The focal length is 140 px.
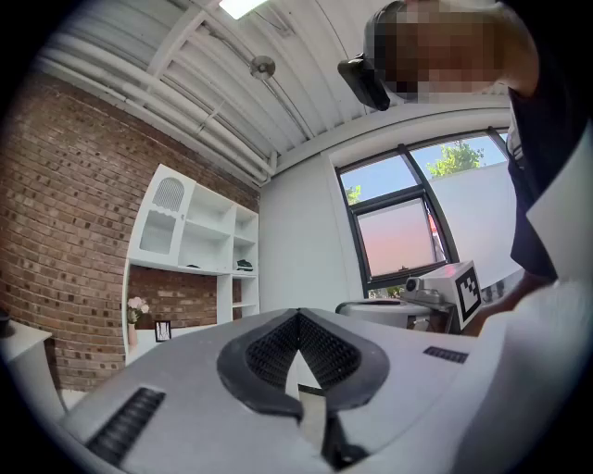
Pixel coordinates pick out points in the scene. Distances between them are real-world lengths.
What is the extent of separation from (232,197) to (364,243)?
1695 mm

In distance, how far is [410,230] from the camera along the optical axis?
1.262 meters

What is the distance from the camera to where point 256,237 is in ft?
4.669

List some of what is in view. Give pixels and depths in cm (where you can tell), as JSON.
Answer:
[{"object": "window", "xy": [397, 222]}, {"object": "white wall shelf", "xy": [195, 249], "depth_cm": 104.4}]

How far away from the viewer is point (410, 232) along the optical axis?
126.4 centimetres

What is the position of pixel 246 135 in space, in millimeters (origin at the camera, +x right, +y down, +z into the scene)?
(-697, -1383, 1601)

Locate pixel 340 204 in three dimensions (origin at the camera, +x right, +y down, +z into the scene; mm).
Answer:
(440, -341, 1399)

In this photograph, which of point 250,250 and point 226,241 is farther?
point 250,250

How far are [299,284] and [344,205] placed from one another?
0.923 metres

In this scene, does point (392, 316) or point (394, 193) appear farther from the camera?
point (394, 193)

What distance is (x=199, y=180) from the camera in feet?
4.227

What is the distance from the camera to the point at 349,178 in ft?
5.832

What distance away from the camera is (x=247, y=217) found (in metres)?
1.499

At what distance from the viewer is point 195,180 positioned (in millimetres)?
1250

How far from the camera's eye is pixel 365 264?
134.4 centimetres

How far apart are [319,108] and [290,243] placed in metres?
1.675

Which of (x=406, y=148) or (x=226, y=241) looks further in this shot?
(x=406, y=148)

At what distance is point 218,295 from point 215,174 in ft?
4.576
